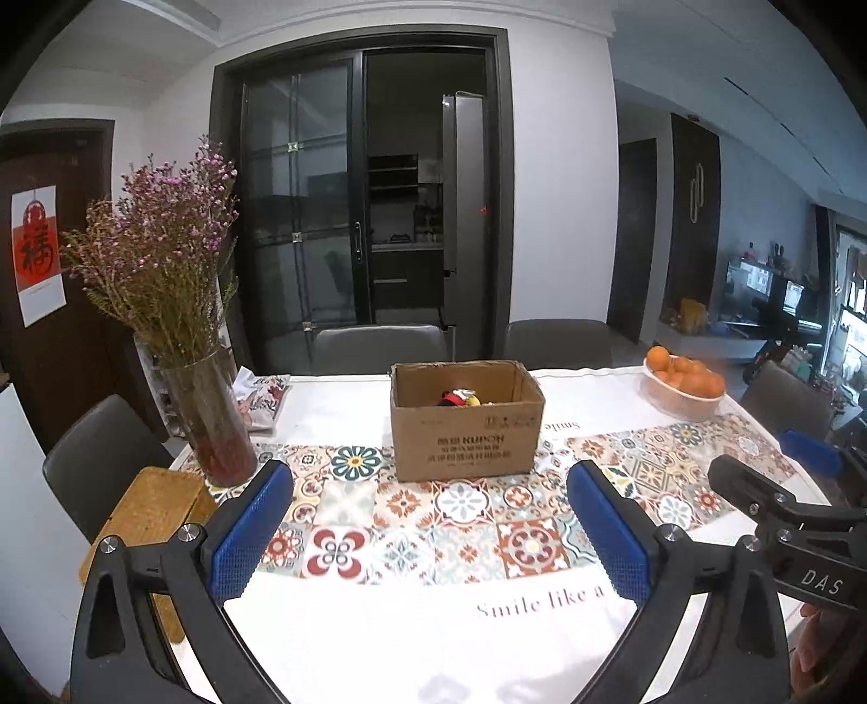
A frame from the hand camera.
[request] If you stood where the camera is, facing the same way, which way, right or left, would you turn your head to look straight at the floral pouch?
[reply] left
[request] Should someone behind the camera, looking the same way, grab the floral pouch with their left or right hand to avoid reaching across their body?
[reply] left
